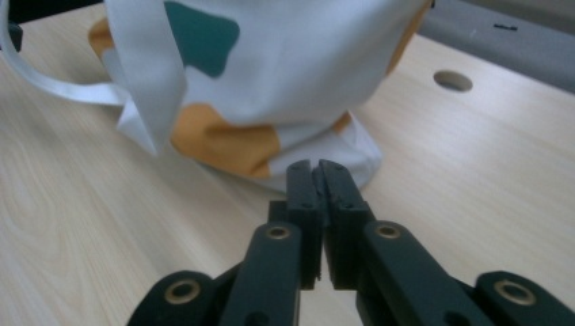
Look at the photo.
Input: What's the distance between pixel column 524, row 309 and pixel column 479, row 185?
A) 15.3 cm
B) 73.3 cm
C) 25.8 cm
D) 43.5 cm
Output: C
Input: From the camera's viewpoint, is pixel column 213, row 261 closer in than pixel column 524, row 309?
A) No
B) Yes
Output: A
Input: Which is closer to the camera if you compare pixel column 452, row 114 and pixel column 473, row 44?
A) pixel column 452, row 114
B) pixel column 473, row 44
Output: A
